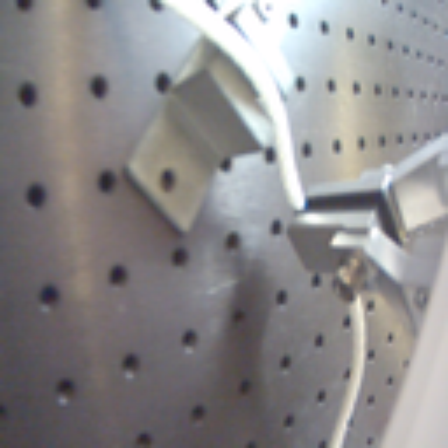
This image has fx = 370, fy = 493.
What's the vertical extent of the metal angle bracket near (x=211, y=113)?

The metal angle bracket near (x=211, y=113) stands 1.1 in high.

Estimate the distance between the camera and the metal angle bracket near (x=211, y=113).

The metal angle bracket near (x=211, y=113) is at a depth of 4.8 in.

